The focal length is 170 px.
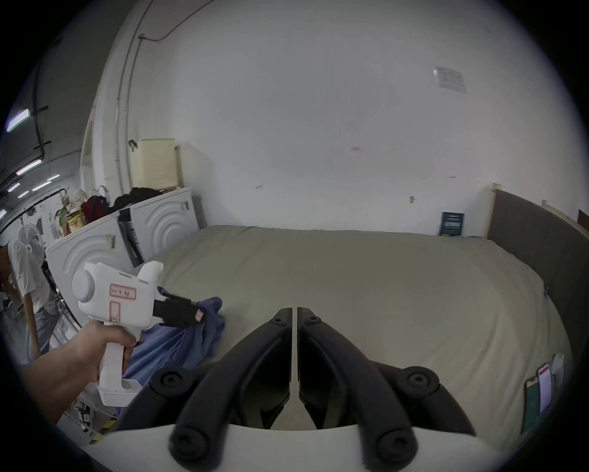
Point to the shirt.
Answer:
[191,339]

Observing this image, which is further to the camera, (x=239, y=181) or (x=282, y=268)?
(x=239, y=181)

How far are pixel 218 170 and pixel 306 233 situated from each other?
2.839ft

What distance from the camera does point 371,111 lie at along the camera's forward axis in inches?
29.14

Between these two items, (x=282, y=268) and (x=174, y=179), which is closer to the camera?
(x=282, y=268)

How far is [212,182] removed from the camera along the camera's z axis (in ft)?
4.200

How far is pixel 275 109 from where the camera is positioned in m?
0.908

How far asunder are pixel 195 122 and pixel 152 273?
1.528 meters

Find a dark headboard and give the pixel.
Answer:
(535,242)

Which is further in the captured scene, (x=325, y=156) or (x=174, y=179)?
(x=174, y=179)

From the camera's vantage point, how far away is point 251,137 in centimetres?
103.5

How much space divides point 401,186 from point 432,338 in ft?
2.690

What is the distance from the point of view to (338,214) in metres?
1.037

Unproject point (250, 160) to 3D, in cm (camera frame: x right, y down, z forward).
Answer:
(-30.3, -52.0, 109.9)

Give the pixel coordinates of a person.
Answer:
[22,288]

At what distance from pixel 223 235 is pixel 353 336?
0.962m

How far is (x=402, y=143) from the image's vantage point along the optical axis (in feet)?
2.460

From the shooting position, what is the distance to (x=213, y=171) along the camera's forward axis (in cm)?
123.9

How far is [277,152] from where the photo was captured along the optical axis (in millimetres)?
1020

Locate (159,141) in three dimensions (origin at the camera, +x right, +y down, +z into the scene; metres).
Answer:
(-1.130, -0.790, 1.021)
